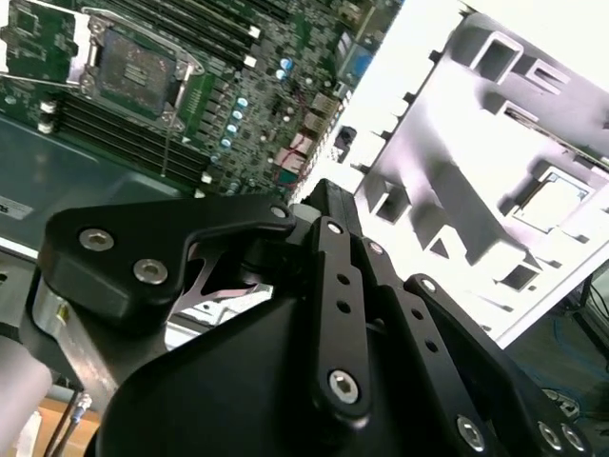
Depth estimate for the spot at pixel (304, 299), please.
Depth: 0.092 m.
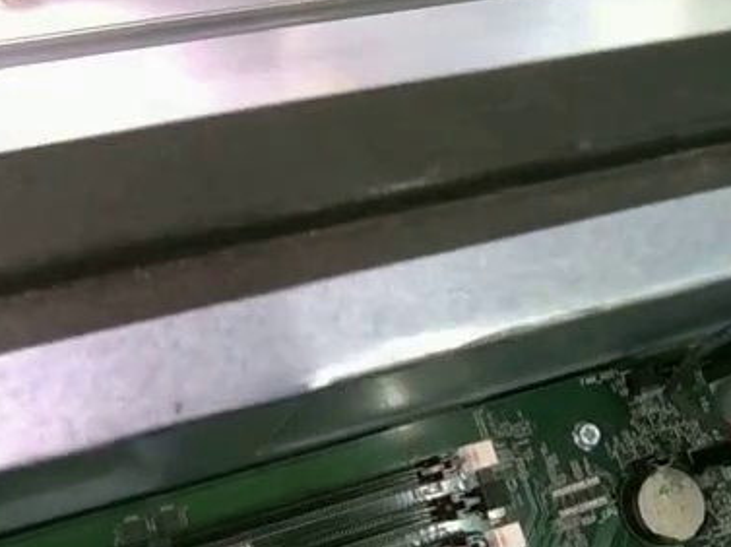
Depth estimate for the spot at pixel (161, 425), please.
Depth: 0.043 m.
